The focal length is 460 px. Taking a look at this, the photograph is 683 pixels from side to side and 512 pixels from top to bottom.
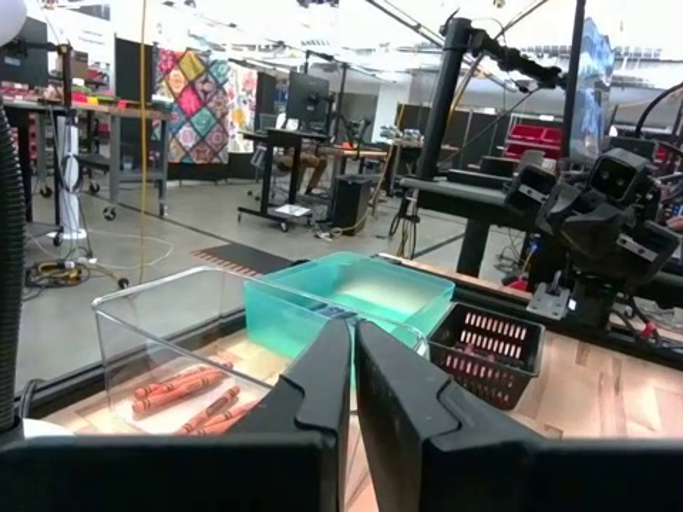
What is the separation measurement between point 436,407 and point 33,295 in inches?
114.89

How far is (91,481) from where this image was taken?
0.112 ft

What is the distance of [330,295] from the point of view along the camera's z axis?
717 mm

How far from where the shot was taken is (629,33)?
4.543 m

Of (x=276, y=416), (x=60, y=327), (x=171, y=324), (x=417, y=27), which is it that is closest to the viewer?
(x=276, y=416)

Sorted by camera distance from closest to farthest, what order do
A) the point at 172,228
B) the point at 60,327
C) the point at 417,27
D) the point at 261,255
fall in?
the point at 60,327 < the point at 261,255 < the point at 172,228 < the point at 417,27

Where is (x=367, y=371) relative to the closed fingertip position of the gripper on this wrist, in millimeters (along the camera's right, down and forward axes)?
(2, 2, -22)

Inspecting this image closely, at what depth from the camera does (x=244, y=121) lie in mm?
6176

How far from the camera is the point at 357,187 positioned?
457.9 centimetres

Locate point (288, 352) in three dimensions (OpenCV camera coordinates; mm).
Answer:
(-61, 108, 514)

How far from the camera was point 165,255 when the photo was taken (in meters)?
3.343

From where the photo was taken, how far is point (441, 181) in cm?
122.3

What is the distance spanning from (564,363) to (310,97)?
418.8 centimetres

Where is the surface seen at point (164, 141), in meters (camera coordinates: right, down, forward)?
(-1.786, -1.154, 4.530)

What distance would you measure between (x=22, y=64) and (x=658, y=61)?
5356 millimetres

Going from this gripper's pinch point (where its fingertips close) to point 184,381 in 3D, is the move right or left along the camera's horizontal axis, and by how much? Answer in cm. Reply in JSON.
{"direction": "left", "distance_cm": 11.4}

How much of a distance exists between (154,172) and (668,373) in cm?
482.1

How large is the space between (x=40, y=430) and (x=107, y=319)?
3.43 inches

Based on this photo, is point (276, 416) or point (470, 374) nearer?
point (276, 416)

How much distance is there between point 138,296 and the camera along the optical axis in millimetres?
394

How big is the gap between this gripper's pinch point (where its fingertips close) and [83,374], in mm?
378

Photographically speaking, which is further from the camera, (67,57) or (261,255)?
(261,255)

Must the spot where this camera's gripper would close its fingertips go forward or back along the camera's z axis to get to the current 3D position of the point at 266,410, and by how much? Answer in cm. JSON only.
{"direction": "back", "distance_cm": 4.6}

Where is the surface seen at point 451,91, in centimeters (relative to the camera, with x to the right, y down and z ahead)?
(26.8, -40.3, 114.9)

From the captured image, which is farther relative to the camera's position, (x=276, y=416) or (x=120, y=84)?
(x=120, y=84)

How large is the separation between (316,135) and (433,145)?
3508 mm

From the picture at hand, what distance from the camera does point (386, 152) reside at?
200.48 inches
